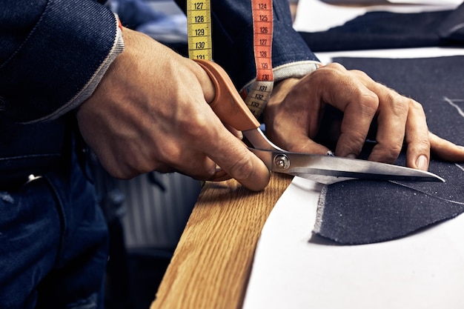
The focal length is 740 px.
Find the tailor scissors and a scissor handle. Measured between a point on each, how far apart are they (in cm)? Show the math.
Tailor scissors: at (290, 159), depth ≈ 56.4 cm
Scissor handle: at (228, 99), depth ≈ 55.6 cm
Gap in the image plane ≈ 6.6 cm
Depth gap = 56.4 − 55.6 = 0.8 cm
Distance = √(gap in the image plane² + depth gap²) = √(6.6² + 0.8²) = 6.6 cm
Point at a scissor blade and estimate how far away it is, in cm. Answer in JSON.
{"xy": [339, 168], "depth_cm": 55.1}
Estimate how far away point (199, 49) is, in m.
0.60
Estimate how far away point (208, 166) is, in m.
0.55
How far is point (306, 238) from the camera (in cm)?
49.4
